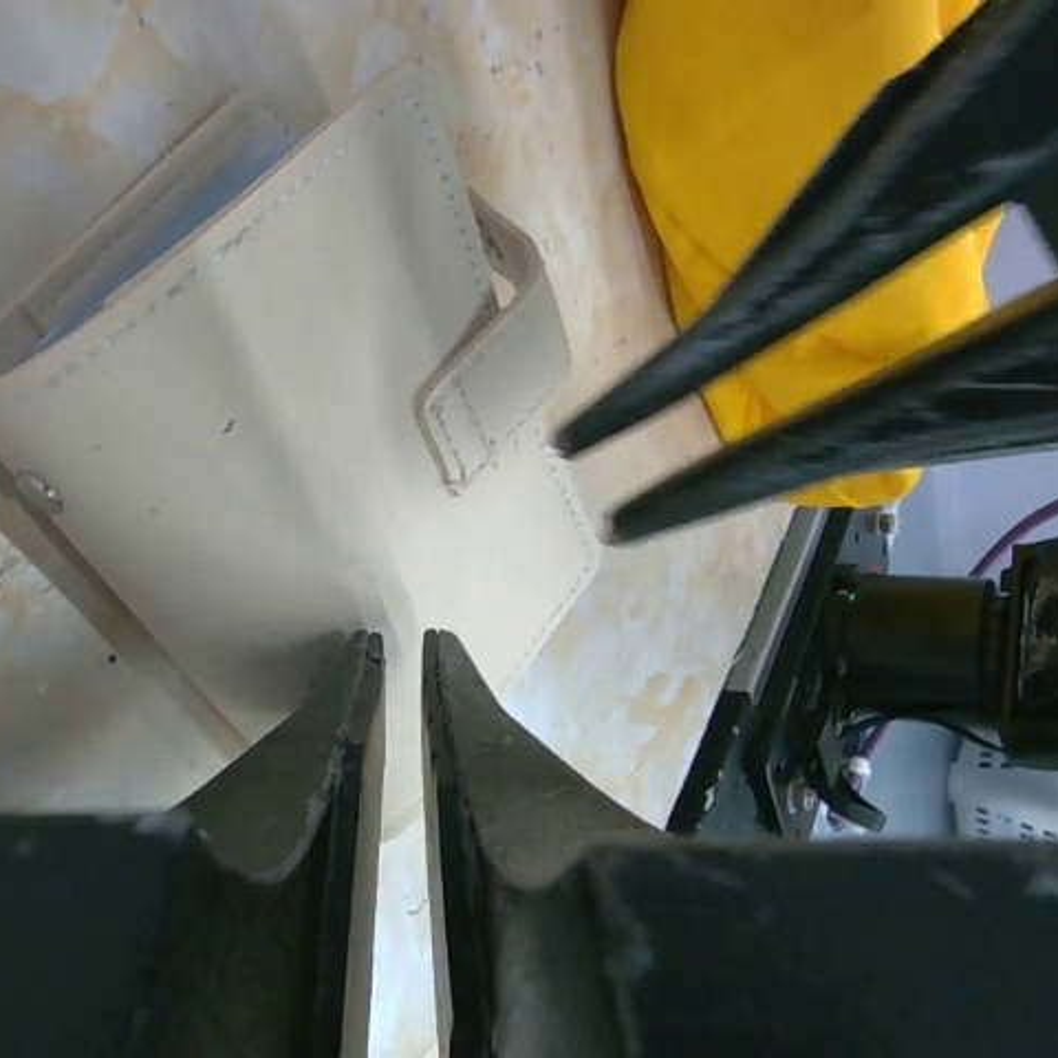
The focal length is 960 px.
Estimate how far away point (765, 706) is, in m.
0.36
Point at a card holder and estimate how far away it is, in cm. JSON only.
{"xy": [265, 441], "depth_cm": 12.6}
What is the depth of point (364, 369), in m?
0.14
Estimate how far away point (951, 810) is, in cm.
69.9
